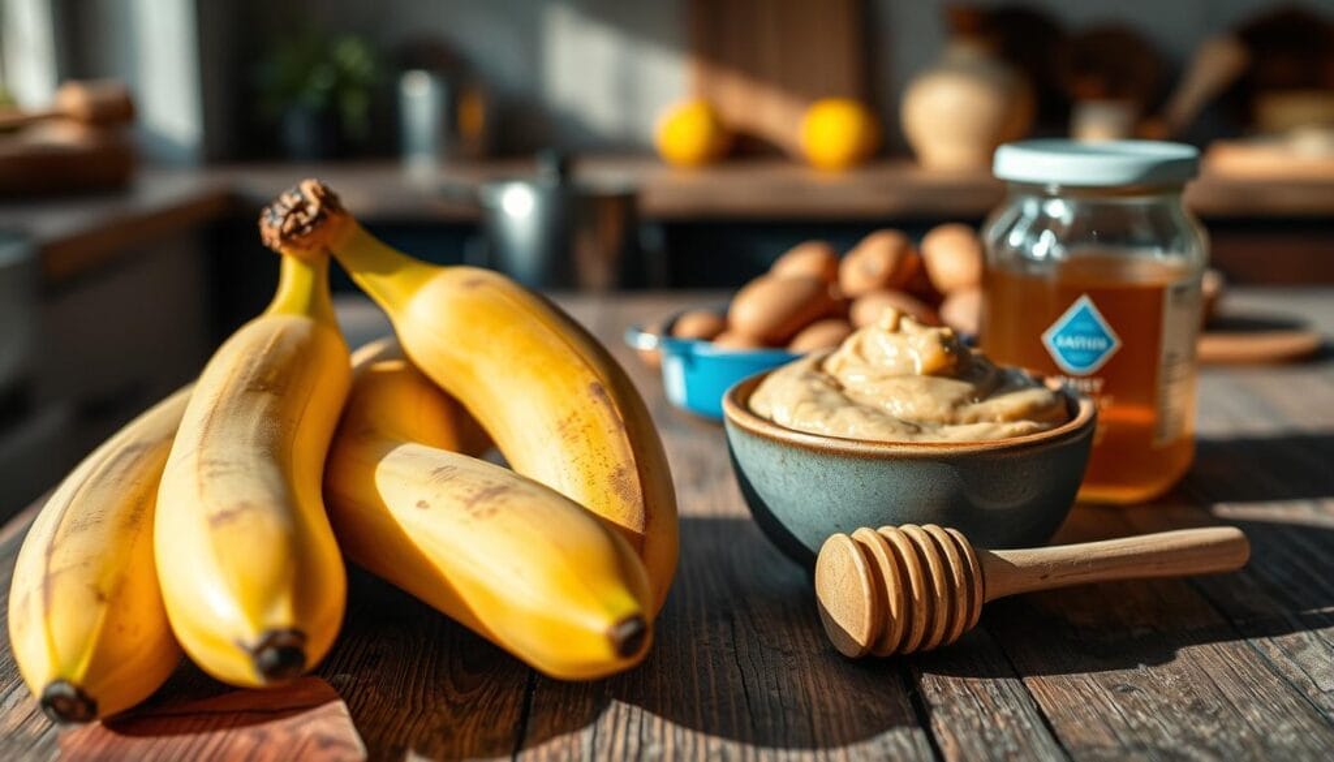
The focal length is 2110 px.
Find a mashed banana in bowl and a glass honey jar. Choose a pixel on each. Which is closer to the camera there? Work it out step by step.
Mashed banana in bowl: pixel (907, 388), depth ≈ 77.6 cm
Glass honey jar: pixel (1102, 295), depth ≈ 86.7 cm
Comparison: 77.6 < 86.7
Answer: mashed banana in bowl
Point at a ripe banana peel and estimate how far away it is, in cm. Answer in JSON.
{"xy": [259, 493], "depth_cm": 67.6}
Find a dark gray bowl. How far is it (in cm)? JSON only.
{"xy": [904, 481], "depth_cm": 74.5}
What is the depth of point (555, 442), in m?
0.768
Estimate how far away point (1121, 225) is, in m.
0.889
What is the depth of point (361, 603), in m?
0.787
